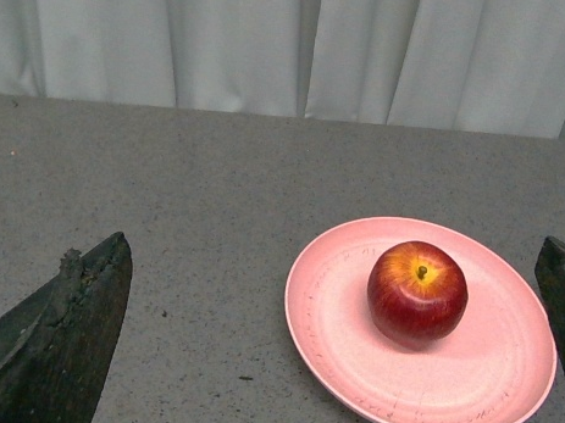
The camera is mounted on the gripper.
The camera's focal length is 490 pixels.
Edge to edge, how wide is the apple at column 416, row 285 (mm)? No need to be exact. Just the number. 76
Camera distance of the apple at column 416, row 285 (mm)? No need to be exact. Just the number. 378
